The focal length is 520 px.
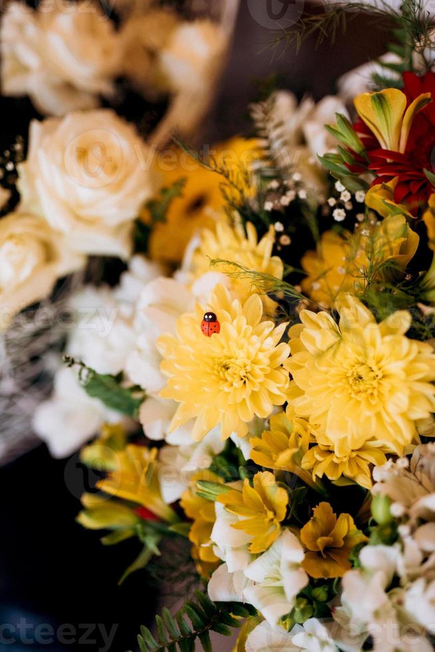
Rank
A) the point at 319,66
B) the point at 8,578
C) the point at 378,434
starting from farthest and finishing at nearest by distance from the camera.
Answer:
the point at 319,66 > the point at 8,578 > the point at 378,434

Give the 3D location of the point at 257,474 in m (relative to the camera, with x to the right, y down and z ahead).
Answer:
(0.03, 0.10, 0.36)

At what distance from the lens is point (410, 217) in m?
0.38

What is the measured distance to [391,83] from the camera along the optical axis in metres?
0.49

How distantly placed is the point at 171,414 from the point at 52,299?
0.87ft

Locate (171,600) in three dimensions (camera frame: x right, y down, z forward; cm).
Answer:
(-5, 29, 54)

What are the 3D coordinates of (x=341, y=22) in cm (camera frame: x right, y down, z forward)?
(15, -38, 65)

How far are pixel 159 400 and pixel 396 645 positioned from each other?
257 millimetres

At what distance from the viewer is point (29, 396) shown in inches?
26.1

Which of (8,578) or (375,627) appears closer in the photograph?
(375,627)

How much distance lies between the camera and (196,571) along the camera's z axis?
493 mm

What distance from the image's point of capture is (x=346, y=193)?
426 millimetres

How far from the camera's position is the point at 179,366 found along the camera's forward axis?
1.24ft

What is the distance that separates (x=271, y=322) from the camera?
0.35m

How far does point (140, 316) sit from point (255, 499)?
21 centimetres

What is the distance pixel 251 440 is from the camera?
0.37m

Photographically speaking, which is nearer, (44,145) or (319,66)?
(44,145)

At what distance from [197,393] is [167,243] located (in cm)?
30

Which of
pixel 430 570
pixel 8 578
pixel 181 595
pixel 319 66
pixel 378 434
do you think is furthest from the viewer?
pixel 319 66

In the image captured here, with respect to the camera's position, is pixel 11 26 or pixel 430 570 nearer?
pixel 430 570

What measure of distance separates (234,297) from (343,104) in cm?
28

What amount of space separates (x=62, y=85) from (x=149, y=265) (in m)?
0.28

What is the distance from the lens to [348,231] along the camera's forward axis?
0.46m
